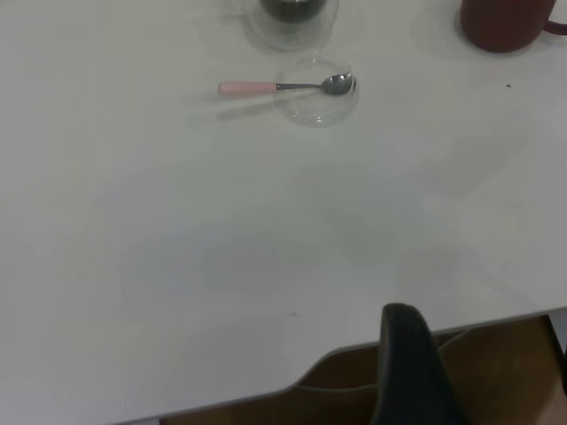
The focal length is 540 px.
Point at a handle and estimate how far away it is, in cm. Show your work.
Position in the image: (229, 88)
Endpoints: (218, 88), (276, 88)
Span in the image = 276 - 218 = 58 px
Actual span ≈ 6.1 cm
Distance = focal length · actual span / span in the image = 540 · 6.1 / 58 = 56.8 cm
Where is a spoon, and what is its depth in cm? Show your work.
Position in the image: (337, 84)
Endpoints: (219, 92), (354, 83)
Span in the image = √((354 - 219)² + (92 - 83)²) = 135 px
Actual span ≈ 14.2 cm
Distance = focal length · actual span / span in the image = 540 · 14.2 / 135 = 56.8 cm
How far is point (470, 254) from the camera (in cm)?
49.6
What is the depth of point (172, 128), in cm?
55.3
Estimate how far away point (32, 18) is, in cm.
61.3
